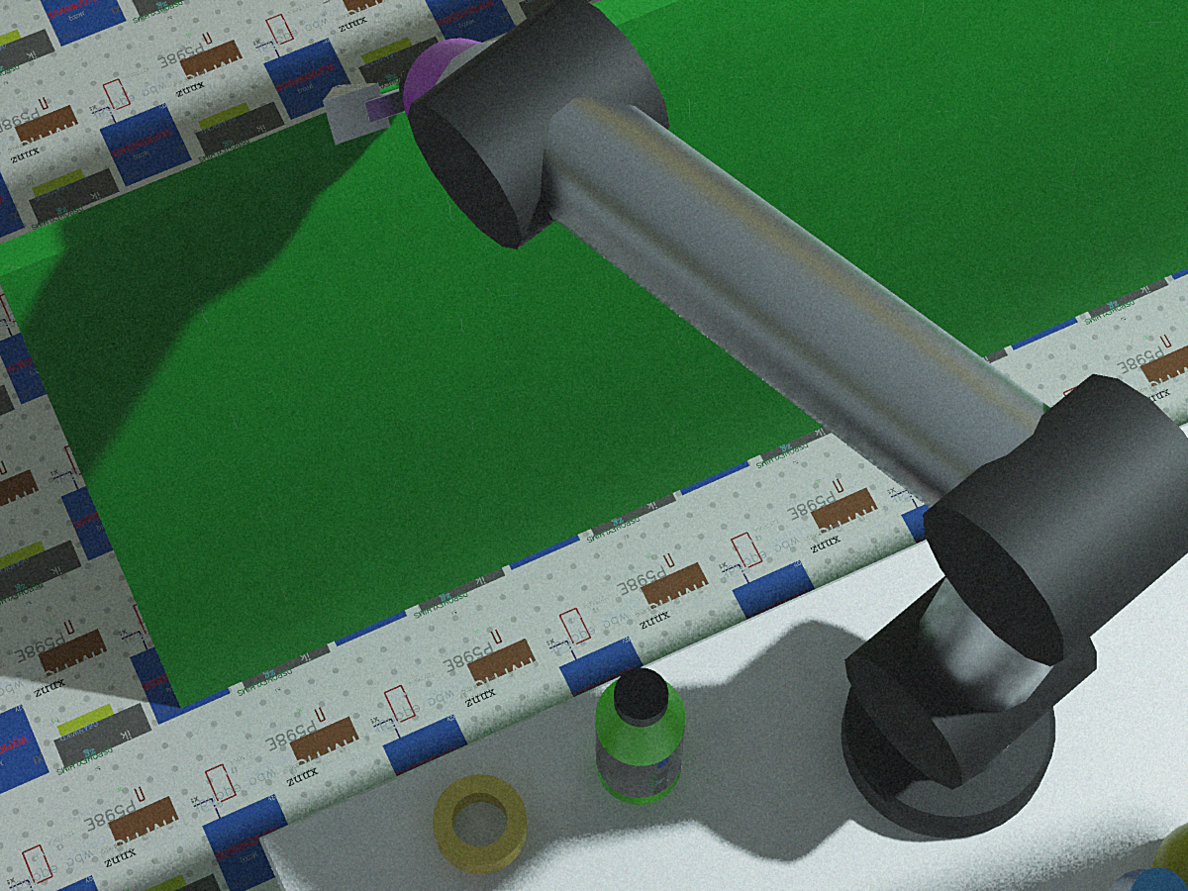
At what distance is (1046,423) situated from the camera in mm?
1344

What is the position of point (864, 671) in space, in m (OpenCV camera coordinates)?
(0.146, 0.122, 1.586)

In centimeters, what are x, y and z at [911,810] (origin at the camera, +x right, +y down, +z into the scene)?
(18.1, 20.8, 167.3)

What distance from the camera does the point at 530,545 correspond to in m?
2.482

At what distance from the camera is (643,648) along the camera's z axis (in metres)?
2.469

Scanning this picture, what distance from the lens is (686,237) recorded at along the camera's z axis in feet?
4.727

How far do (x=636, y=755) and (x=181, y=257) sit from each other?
42.9 centimetres

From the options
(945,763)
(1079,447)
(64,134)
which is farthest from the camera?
(64,134)

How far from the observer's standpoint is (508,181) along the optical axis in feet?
4.873

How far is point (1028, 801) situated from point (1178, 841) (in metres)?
0.093

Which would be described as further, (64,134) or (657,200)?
(64,134)

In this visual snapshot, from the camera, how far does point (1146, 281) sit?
8.504ft

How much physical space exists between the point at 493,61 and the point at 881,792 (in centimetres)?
48.2

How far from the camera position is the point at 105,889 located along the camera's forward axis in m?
2.389

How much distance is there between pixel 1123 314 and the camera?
2590mm

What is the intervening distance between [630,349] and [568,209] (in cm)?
73.0

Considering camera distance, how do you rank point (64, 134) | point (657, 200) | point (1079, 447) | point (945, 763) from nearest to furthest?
point (1079, 447)
point (657, 200)
point (945, 763)
point (64, 134)

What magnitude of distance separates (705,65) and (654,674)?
1.500 feet

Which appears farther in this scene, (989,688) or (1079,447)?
(989,688)

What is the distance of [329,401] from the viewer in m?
2.060

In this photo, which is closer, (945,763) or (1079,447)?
(1079,447)

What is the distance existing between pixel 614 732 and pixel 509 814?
104 mm

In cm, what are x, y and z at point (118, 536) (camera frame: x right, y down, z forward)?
(-34.0, 6.5, 209.8)
